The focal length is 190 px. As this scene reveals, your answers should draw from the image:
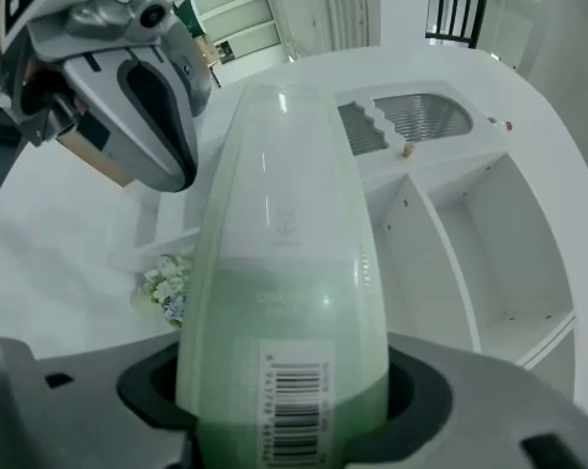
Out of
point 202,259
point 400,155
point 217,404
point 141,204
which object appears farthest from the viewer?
point 141,204

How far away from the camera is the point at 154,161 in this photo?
87mm

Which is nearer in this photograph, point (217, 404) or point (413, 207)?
point (217, 404)

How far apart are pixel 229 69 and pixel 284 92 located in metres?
5.033

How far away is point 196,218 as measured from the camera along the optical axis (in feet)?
1.882

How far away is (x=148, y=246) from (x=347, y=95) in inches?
25.15

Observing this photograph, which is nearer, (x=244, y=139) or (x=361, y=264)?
(x=361, y=264)

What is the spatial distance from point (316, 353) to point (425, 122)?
20.39 inches

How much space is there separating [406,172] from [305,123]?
1.017 feet

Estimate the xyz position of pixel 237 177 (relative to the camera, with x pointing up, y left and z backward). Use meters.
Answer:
(0.026, 0.025, -0.079)

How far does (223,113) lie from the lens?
987mm

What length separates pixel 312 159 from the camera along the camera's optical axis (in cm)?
8.5

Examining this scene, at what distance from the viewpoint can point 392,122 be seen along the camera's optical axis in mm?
363

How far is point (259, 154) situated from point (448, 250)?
0.329 meters

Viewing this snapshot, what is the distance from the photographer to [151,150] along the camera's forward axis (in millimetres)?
83

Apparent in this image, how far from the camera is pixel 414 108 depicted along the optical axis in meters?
0.372

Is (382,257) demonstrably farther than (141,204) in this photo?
No

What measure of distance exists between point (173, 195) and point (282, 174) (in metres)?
0.539

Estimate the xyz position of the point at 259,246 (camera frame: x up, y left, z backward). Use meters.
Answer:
(-0.004, 0.012, -0.064)

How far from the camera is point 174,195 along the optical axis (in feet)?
1.588

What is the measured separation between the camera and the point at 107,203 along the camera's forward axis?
45.4 centimetres

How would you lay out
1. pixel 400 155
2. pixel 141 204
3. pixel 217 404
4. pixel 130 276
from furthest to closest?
1. pixel 141 204
2. pixel 130 276
3. pixel 400 155
4. pixel 217 404

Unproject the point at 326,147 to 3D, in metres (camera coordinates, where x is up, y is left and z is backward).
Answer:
(0.045, -0.017, -0.090)
